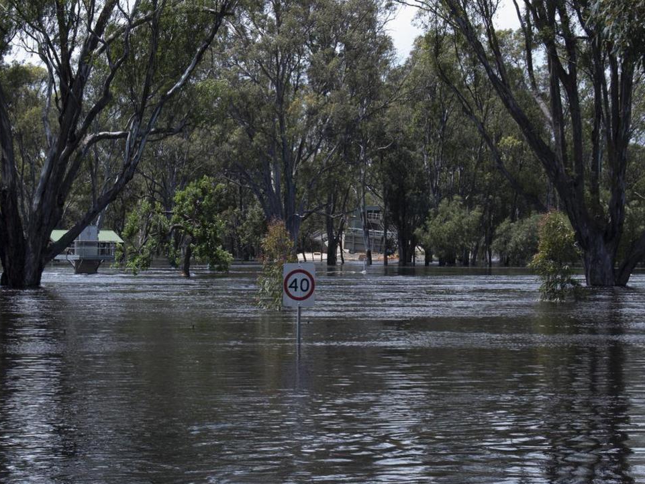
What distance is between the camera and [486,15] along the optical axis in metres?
45.9

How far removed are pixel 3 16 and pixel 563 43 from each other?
2241 cm

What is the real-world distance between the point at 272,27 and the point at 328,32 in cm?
372

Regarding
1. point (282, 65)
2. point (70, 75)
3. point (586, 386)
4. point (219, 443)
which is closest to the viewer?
point (219, 443)

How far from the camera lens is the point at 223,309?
31470 millimetres

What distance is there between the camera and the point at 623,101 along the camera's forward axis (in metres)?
47.1

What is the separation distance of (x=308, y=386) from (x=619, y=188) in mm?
36763

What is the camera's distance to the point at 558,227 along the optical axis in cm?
3755

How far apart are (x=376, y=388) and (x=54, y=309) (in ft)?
65.1

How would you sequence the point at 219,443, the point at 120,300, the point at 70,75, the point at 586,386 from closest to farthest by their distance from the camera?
the point at 219,443, the point at 586,386, the point at 120,300, the point at 70,75

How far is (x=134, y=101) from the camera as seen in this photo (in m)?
45.6

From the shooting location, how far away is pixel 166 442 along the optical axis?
993 centimetres

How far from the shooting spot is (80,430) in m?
10.5

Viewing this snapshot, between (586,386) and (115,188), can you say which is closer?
(586,386)

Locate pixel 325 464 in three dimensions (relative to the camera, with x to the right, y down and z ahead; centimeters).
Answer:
(3, 172, 891)

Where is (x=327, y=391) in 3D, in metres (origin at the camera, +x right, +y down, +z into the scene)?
(0.05, 1.74, 13.43)

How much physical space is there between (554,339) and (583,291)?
17.5 meters

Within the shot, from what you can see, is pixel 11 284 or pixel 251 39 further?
pixel 251 39

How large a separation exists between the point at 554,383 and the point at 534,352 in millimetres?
4608

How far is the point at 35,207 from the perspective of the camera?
45.1 meters

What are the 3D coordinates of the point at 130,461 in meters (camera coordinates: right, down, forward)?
(-1.51, 1.73, 9.02)

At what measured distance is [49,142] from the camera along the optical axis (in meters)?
51.7

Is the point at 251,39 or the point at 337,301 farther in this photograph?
the point at 251,39
